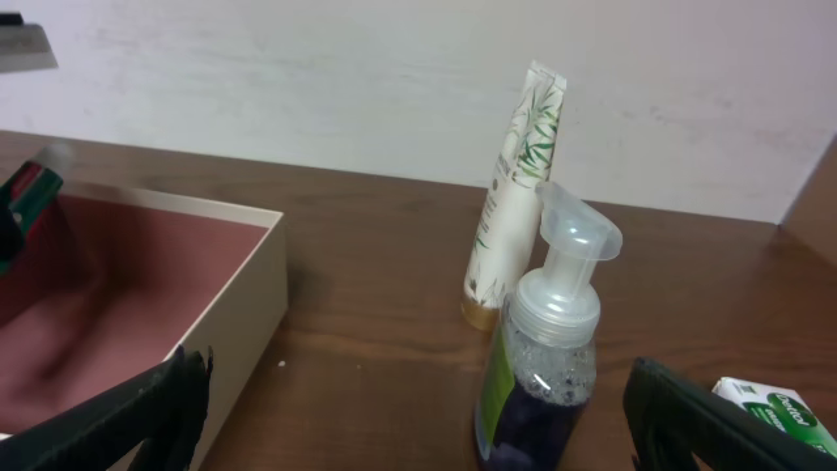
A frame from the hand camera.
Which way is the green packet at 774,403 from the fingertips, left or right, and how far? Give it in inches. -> About 9.5 inches right, I think.
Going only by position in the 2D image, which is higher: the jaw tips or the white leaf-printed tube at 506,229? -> The white leaf-printed tube at 506,229 is higher in the 2D image.
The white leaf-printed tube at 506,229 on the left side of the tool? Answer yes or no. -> no
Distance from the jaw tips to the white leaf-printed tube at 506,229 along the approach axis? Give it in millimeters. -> Something like 210 millimeters.
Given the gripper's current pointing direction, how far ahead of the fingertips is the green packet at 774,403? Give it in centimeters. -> It's 14.1 centimeters.
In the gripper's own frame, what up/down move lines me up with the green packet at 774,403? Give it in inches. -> Move 5.9 inches down.
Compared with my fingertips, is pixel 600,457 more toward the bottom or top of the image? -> Pixel 600,457 is closer to the bottom edge than the fingertips.
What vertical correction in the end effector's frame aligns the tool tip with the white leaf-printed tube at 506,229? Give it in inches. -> Go 2.1 inches down.
